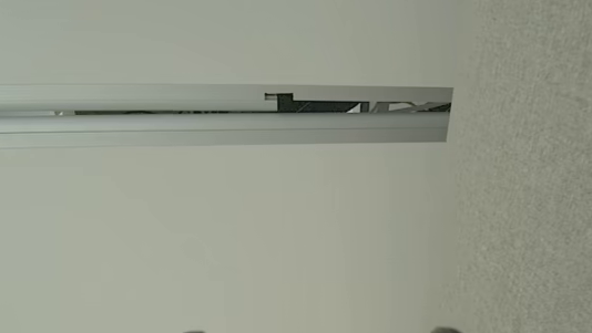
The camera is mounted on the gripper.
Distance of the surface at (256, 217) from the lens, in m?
0.650m

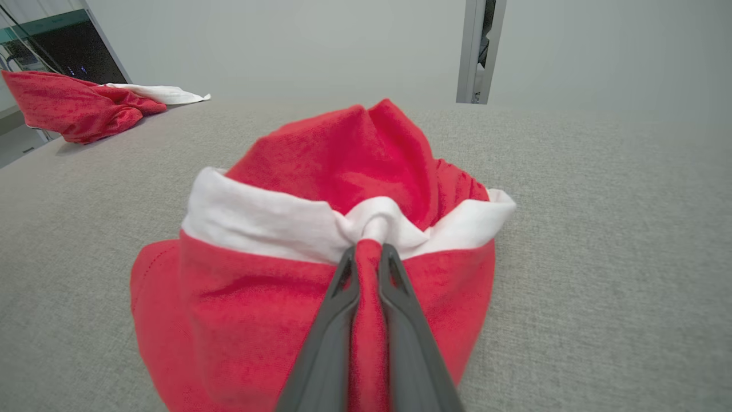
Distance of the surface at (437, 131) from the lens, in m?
0.270m

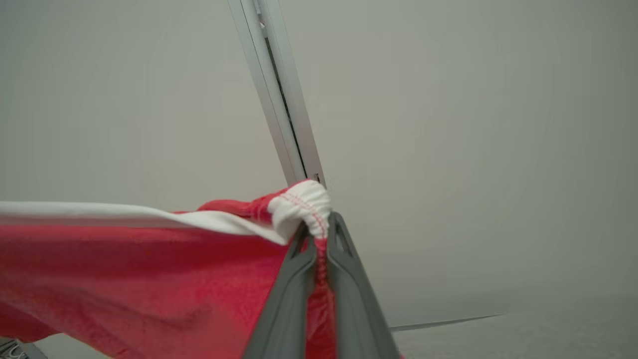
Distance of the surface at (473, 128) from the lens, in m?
0.337m

